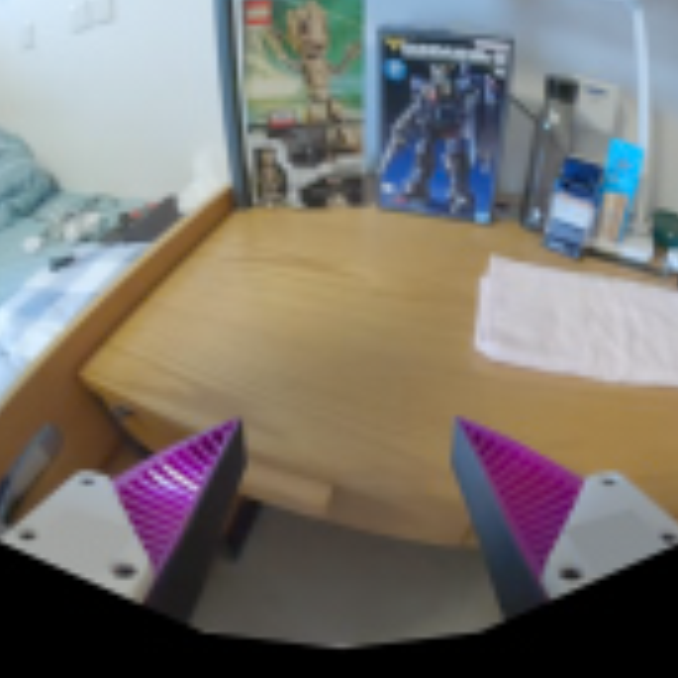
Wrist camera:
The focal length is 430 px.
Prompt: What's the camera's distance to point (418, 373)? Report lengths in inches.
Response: 17.7

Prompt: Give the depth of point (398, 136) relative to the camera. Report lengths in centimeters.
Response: 59.7

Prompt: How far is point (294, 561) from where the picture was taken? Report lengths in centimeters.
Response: 101.9

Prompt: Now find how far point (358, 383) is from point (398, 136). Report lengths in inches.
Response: 15.3

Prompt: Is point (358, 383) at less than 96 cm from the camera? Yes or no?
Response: yes

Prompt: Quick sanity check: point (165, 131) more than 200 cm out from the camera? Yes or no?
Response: no

